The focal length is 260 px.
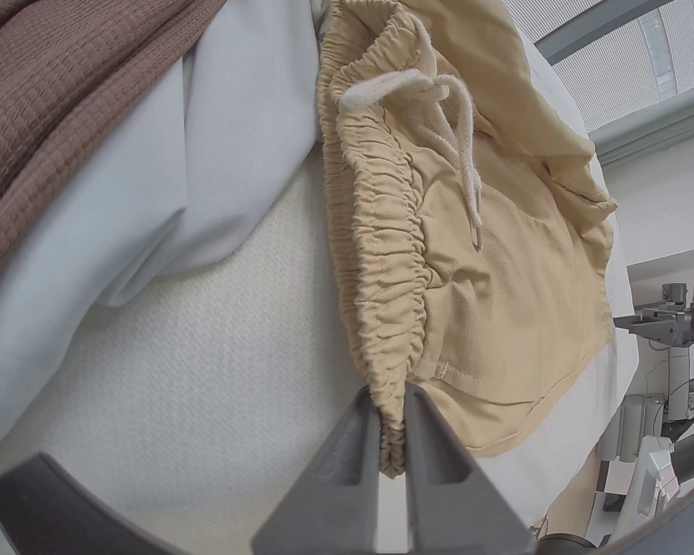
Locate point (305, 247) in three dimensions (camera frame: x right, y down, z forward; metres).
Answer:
(-0.016, -0.011, 0.096)

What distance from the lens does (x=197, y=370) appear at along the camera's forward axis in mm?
72

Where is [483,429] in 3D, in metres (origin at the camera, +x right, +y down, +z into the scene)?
(0.066, 0.079, 0.108)

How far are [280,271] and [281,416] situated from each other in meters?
0.05

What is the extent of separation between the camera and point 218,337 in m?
0.08

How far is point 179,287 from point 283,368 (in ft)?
0.14

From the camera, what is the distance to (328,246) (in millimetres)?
100

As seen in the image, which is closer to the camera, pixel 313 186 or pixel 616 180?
pixel 313 186

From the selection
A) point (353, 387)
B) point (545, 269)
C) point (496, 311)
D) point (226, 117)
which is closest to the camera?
point (226, 117)

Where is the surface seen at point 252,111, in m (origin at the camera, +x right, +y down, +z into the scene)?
(-0.033, -0.054, 0.073)

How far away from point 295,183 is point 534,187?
0.656 ft

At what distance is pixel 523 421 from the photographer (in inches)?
5.15

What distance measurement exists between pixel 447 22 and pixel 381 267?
12.6cm

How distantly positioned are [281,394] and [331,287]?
0.04m

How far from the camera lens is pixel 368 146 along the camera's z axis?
0.274 feet

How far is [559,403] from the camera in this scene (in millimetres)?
174

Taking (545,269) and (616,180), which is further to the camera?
(616,180)

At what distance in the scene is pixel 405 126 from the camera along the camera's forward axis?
0.10m

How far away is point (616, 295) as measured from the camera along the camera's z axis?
0.37 m

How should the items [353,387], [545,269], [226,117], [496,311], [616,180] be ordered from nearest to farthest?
[226,117] → [353,387] → [496,311] → [545,269] → [616,180]

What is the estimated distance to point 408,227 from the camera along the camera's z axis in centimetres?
8.4

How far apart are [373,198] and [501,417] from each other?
13.3 centimetres

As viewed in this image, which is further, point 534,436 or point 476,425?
point 534,436
